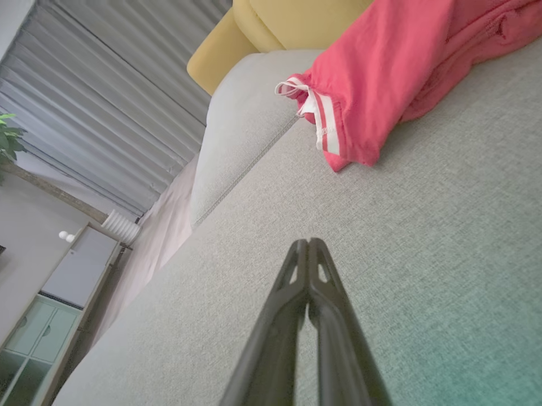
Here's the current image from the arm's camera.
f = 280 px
How far off is the point at 65,132 from whoever took this picture?
[A] 3 ft
[B] 12 ft
[C] 2 ft
[D] 6 ft
B
I want to know how far the point at 183,133 is from the camera.
[A] 13 ft
[B] 24 ft
A
Please report how much more distance separates the camera from the point at 270,32 than from the point at 405,276.
[A] 5 ft
[B] 3 ft
A
Distance of the point at 134,26 from the lens?
[A] 20 ft
[B] 39 ft
[C] 11 ft
[D] 74 ft
C
How long would a straight line from the point at 183,133 to the point at 270,32 be?
[A] 6 ft
[B] 8 ft
[C] 12 ft
B
Where along the depth axis is the point at 53,179, counting from the camera?
[A] 12 ft
[B] 3 ft
[C] 6 ft
A
